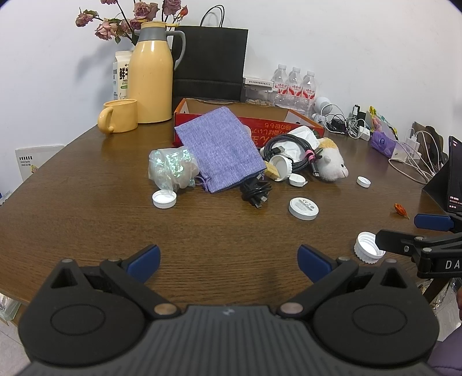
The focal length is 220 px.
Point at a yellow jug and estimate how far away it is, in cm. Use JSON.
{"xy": [151, 62], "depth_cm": 48.3}
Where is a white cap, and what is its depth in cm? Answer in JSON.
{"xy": [366, 250], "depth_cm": 19.9}
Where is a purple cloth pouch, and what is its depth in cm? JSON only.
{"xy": [381, 143], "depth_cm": 64.4}
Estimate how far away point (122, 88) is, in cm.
57.2
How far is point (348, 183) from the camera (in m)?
0.375
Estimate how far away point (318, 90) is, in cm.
80.7
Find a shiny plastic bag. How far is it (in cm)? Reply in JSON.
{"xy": [173, 169], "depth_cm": 25.6}
